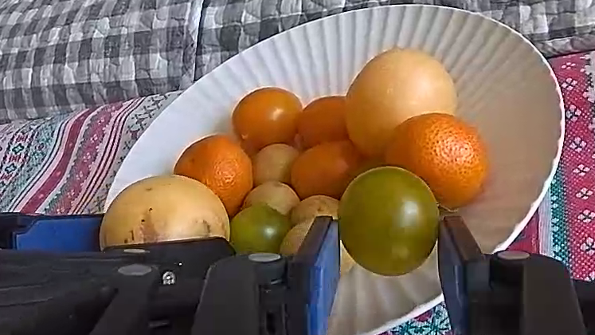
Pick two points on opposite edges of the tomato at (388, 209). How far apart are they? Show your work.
True span ≈ 2.6 cm
Opposite edges: (388, 167), (388, 275)
Apparent span = 275 - 167 = 108 px
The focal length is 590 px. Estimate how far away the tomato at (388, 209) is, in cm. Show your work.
Distance = focal length · true span / apparent span = 590 · 2.6 / 108 = 14.2 cm
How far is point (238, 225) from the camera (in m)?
0.22
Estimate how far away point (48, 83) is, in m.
0.42
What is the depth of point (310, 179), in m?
0.25
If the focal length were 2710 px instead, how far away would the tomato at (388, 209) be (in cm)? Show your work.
Distance = focal length · true span / apparent span = 2710 · 2.6 / 108 = 65.2 cm
